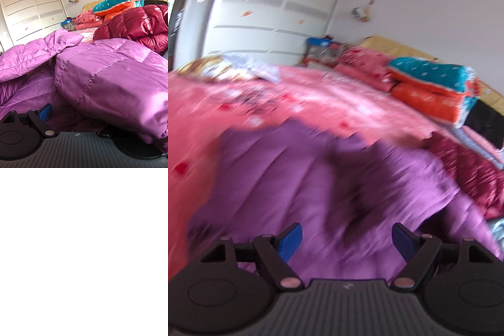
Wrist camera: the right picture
depth from camera for the purple jacket at (323, 186)
Use inches. Round it. Answer in JSON. -> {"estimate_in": 11}
Let me know the depth of the point at (213, 290). Use inches. Round it. Answer in JSON. -> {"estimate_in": 2}
Depth ordering question: the point at (404, 51) in front of the pink bedspread at (220, 116) relative to the camera? Answer in JSON. -> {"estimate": false}
is the point at (310, 121) closer than 49 inches to the camera
Answer in JSON. -> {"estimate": true}
Check: the point at (321, 18) nearer than 130 inches to camera? Answer in JSON. -> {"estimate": true}
Compared with the point at (267, 45), is the point at (463, 91) closer to the camera? Answer in JSON. -> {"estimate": true}
